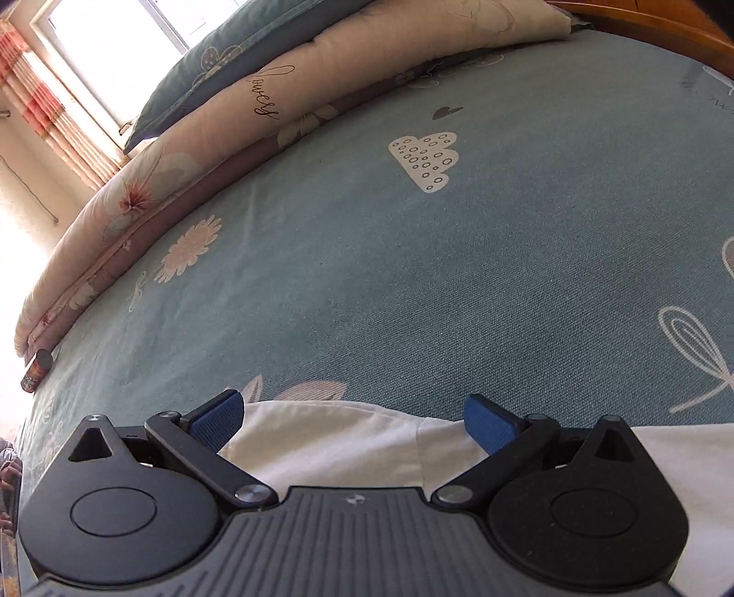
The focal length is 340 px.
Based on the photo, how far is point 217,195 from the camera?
23.23 inches

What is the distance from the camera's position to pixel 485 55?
1.442 ft

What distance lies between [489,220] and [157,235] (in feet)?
2.210

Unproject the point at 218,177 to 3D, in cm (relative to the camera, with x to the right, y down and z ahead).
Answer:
(-25.9, -26.1, 57.4)

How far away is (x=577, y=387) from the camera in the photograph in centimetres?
13.6

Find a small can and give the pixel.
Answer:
(37, 376)

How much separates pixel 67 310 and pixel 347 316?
95.7cm

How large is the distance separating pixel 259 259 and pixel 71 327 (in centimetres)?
84.3

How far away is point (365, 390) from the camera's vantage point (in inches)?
7.61

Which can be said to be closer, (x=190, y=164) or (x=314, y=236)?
(x=314, y=236)

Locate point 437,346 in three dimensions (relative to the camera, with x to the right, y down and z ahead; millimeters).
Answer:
(46, 17, 188)

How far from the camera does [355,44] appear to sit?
42.4cm

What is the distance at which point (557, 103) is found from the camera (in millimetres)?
268

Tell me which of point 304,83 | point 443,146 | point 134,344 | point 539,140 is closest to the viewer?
point 539,140

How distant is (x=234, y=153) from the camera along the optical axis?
0.542 meters

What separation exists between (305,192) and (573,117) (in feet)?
1.040

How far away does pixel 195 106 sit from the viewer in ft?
1.802

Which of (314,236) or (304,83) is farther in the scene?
(304,83)
